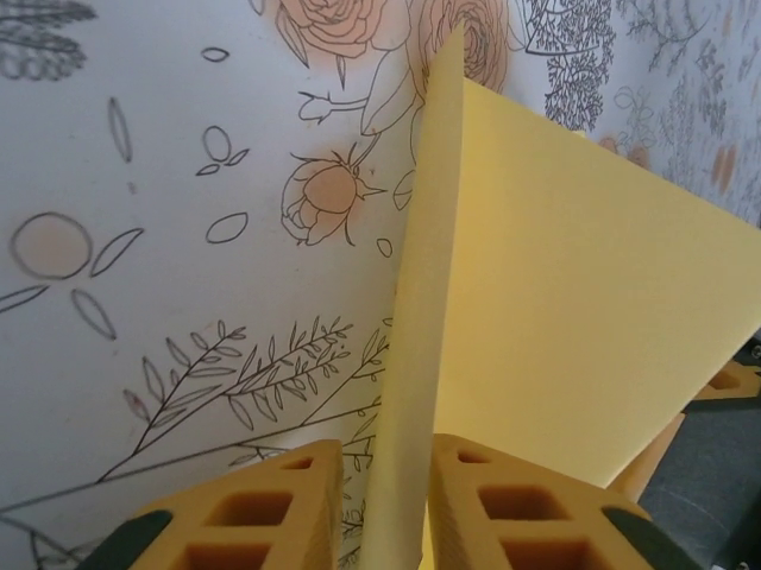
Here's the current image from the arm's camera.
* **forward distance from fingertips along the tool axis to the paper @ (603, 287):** 4.2 cm
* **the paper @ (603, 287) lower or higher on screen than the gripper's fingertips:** higher
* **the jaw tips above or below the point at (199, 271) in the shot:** below
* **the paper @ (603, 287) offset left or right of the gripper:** 5.8 cm right
